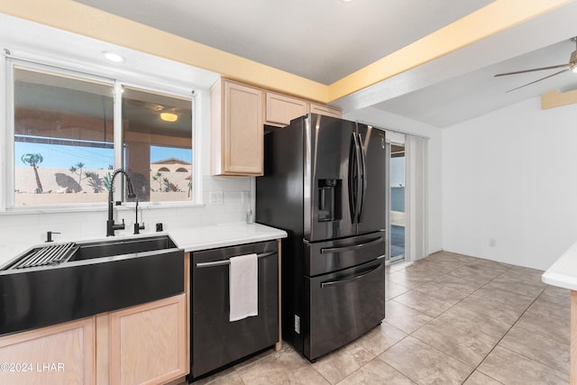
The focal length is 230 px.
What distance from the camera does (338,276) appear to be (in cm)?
187

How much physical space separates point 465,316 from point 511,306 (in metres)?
0.73

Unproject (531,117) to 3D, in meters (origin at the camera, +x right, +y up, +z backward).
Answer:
(4.15, 1.28, -3.95)

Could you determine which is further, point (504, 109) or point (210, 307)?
point (504, 109)

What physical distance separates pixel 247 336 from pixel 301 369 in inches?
18.3

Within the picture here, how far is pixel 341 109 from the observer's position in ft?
9.32

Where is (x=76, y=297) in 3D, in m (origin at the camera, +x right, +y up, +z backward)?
(-1.08, -0.53, -1.18)

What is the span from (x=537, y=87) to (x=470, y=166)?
1.55 metres

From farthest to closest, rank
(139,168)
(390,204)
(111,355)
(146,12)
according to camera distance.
(390,204), (139,168), (146,12), (111,355)

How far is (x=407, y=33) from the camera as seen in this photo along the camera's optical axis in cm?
189

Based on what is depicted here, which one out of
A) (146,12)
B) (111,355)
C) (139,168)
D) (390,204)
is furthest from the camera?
(390,204)

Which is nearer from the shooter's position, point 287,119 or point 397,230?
point 287,119

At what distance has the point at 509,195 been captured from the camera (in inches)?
164

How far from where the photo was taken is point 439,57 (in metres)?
1.71

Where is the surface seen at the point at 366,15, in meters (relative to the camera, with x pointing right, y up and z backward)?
(0.57, 1.29, -1.69)

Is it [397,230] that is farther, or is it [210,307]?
[397,230]

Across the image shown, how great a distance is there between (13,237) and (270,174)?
191 cm

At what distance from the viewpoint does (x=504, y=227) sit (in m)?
4.25

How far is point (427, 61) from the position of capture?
1776 mm

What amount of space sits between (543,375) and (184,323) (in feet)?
8.39

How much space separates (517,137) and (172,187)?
5.55m

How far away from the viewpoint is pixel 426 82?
6.82ft

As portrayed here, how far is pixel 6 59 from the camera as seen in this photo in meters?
1.64
